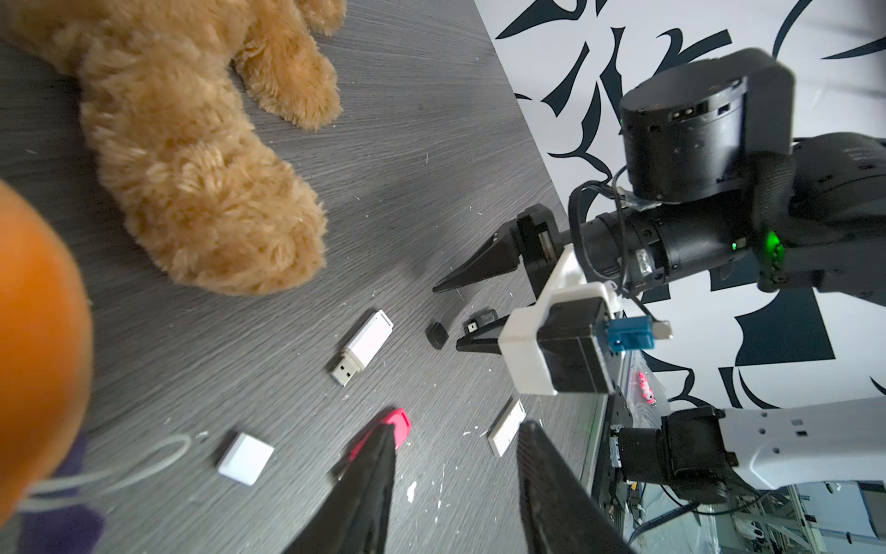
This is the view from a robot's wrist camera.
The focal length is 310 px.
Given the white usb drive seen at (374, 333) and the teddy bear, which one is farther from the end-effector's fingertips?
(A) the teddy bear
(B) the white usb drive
(B) the white usb drive
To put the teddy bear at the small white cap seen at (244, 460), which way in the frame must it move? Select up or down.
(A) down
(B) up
(A) down
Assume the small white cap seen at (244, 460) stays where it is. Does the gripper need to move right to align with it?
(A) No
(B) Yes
(A) No
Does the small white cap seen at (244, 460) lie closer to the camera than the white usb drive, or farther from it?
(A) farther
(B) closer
(B) closer
